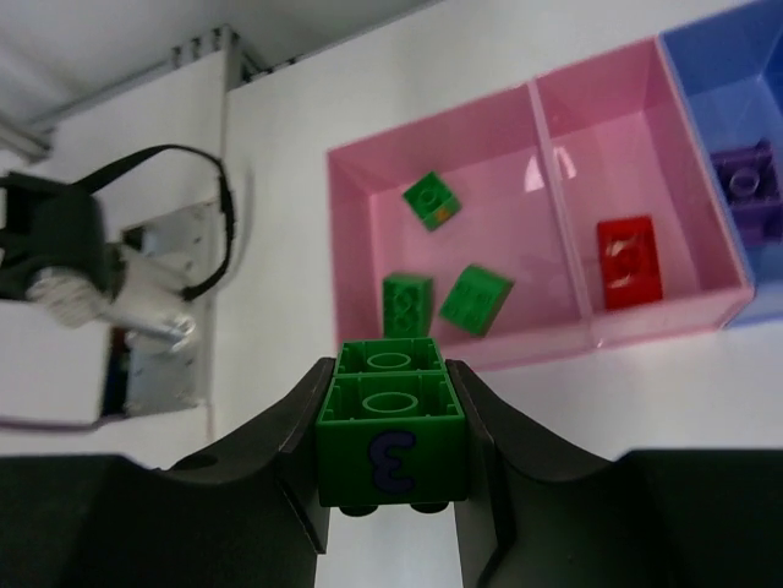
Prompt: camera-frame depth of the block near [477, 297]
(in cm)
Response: 32.6 centimeters

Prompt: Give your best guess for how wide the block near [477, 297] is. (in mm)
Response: 34 millimeters

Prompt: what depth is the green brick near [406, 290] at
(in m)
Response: 0.341 meters

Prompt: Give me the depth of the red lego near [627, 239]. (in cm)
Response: 30.3 centimeters

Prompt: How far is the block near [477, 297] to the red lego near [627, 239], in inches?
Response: 4.0 inches

